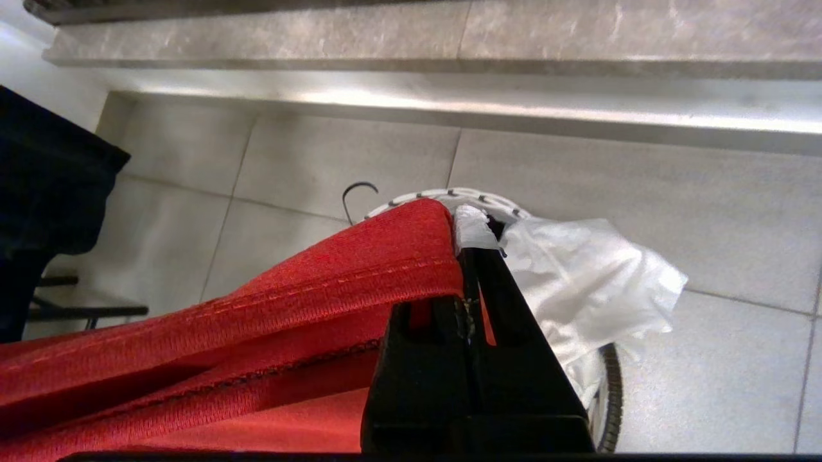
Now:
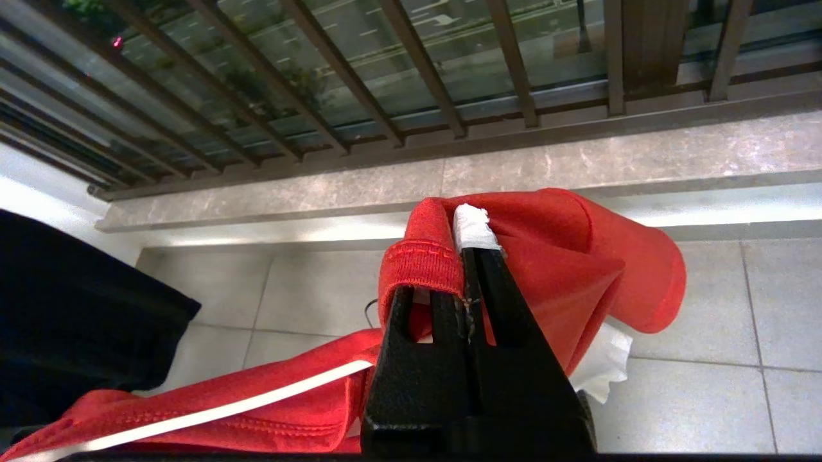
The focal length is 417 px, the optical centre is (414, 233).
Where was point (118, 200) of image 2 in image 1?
[66, 24]
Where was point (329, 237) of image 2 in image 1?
[318, 99]
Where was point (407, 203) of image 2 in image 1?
[414, 61]
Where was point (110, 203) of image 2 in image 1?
[57, 28]
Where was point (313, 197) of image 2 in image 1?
[295, 41]
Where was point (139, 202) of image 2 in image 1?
[90, 29]
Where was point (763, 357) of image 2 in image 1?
[820, 305]
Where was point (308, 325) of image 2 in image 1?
[291, 199]
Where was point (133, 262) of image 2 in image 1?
[97, 107]
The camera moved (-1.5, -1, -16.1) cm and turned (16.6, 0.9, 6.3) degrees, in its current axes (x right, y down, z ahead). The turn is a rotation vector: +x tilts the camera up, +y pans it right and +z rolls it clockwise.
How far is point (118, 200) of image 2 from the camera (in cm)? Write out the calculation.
In image 1: (66, 24)
Lens distortion: small
Without the rotation = (66, 24) rotated by (-16.6, -0.9, -6.3) degrees = (71, 193)
Parallax in x = 71 - 118 = -47 px
Pixels from centre = 71 - 414 = -343 px
Depth = (focal length * move right - pixels from centre * move ahead) / parallax = (417 * (-1.5) - (-343) * (-16.1)) / (-47) = (-625.5 - 5522.3) / (-47) = -6147.8 / (-47) = 130.8 cm
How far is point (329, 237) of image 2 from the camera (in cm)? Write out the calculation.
In image 1: (318, 99)
Lens distortion: small
Without the rotation = (318, 99) rotated by (-16.6, -0.9, -6.3) degrees = (308, 235)
Parallax in x = 308 - 329 = -21 px
Pixels from centre = 308 - 414 = -106 px
Depth = (focal length * move right - pixels from centre * move ahead) / parallax = (417 * (-1.5) - (-106) * (-16.1)) / (-21) = (-625.5 - 1706.6) / (-21) = -2332.1 / (-21) = 111.1 cm
